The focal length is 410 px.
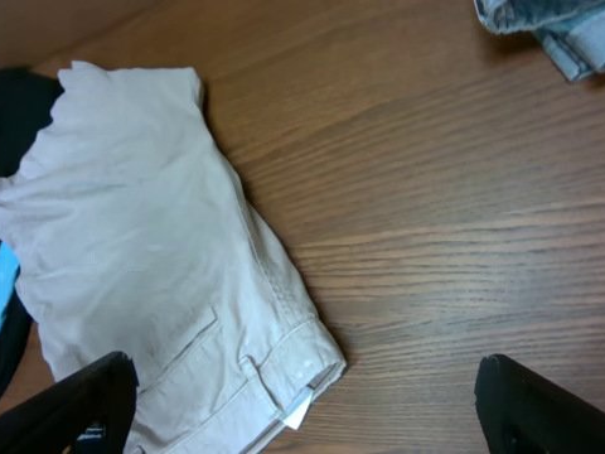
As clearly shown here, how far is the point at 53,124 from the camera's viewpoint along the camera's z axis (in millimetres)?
574

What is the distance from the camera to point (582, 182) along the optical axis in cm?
28.4

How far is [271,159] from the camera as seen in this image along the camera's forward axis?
16.12 inches

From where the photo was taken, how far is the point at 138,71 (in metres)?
0.515

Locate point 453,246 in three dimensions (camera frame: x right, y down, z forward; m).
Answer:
(0.116, 0.015, 0.313)

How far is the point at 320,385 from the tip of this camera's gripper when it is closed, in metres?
0.253

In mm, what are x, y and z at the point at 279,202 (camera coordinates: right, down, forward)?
(-22, -24, 394)

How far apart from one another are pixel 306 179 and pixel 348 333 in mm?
145

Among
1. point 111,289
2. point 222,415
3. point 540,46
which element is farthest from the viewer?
point 111,289

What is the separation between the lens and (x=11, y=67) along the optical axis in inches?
26.31

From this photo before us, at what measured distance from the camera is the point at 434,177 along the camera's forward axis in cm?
33.2

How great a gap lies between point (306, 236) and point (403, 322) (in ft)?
0.372

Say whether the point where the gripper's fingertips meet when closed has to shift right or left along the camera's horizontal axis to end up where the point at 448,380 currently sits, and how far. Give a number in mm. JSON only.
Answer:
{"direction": "right", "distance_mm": 104}

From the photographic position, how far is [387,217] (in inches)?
13.46

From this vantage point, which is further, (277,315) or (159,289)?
(159,289)

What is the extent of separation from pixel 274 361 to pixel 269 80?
28.6 centimetres

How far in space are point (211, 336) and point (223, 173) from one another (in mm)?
158

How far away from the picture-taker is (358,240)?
348 mm

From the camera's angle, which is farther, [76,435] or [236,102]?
[236,102]

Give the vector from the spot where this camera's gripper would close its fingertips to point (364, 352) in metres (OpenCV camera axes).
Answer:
(0.049, 0.065, 0.229)

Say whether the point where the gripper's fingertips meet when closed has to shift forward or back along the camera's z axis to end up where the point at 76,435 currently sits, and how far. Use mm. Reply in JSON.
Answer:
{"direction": "back", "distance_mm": 23}

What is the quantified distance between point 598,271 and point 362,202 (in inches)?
6.93

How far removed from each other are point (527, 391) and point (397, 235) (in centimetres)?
26.4

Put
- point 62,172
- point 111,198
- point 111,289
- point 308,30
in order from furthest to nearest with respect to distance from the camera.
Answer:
point 62,172
point 111,198
point 111,289
point 308,30

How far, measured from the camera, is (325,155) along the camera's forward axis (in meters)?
0.383

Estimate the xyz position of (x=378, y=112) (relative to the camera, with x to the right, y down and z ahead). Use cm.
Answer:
(6.9, -10.3, 36.9)

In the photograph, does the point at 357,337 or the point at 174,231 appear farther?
the point at 174,231
